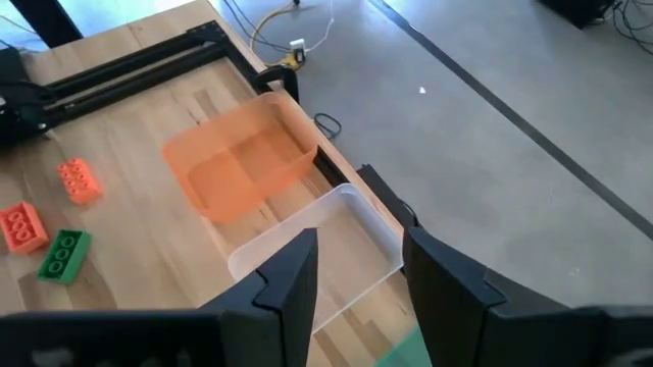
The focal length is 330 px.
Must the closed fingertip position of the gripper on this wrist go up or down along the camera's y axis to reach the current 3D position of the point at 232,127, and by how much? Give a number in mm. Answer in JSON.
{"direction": "up", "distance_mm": 104}

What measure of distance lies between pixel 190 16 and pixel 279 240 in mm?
504

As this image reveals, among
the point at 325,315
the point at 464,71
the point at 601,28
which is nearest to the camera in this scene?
the point at 325,315

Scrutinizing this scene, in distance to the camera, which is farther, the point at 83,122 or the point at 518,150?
the point at 518,150

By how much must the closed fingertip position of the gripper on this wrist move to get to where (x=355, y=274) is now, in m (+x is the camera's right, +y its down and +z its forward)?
(0.019, 0.103, 0.331)

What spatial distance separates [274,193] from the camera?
0.489 meters

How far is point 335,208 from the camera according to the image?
18.72 inches

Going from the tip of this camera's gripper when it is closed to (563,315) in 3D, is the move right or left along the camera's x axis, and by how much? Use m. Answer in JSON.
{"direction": "right", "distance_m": 0.019}

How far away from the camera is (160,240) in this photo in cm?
44.6

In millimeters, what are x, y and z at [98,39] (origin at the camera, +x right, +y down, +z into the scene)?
(-436, -269, 606)

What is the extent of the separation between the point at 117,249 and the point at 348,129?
4.265 feet

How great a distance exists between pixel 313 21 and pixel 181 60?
1.629 metres

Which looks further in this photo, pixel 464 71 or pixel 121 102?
pixel 464 71

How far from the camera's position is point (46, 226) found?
0.443m

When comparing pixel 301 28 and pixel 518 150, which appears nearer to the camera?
pixel 518 150

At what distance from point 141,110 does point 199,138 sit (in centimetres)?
15.6

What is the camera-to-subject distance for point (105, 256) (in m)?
0.430

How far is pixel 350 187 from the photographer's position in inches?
17.05

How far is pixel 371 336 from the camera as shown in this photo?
0.406 metres

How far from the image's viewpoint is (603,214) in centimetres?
148.2

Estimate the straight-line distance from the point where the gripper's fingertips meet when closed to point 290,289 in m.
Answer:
0.048

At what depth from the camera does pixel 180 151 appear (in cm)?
46.5

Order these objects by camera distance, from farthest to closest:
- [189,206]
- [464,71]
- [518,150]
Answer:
[464,71]
[518,150]
[189,206]

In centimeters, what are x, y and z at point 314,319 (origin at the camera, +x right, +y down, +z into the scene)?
(-2.3, 17.0, 41.2)

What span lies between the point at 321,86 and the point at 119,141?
4.447 feet

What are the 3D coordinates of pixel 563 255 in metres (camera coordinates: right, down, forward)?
(0.973, 0.303, 1.381)

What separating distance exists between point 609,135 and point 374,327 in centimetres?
195.3
